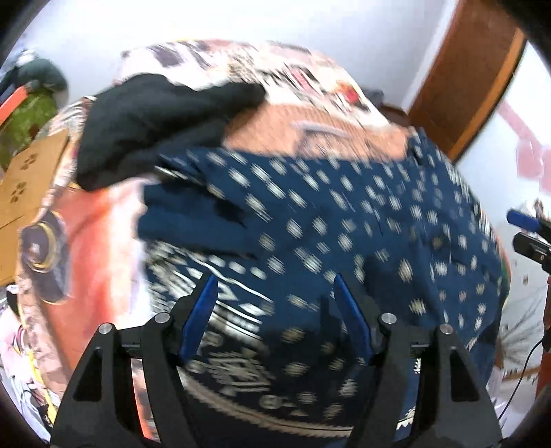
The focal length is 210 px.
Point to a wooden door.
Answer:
(465,75)

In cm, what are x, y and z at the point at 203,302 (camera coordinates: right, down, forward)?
(-3.3, 3.7, 8.7)

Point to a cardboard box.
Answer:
(30, 179)

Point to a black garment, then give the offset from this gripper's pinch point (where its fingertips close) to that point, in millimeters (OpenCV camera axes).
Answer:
(148,120), offset (-151, -155, 64)

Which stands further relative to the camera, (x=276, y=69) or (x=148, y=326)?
(x=276, y=69)

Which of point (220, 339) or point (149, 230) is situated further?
point (149, 230)

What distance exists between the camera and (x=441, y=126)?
1.352m

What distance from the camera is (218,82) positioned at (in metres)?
0.400

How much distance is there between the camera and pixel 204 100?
210 millimetres

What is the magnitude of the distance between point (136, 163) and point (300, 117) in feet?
0.809

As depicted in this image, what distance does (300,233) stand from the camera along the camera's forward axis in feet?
0.608

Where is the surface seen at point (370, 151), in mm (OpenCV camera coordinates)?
(166, -124, 333)

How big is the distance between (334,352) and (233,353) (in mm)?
73

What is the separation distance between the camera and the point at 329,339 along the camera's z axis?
133 millimetres

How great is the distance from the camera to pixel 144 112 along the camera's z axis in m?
0.188

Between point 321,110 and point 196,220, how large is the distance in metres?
0.289

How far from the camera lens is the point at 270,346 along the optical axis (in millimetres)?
133

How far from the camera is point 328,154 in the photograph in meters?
0.278

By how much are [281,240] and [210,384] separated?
13.3 centimetres

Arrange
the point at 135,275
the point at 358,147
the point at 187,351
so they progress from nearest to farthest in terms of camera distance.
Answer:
the point at 187,351
the point at 135,275
the point at 358,147
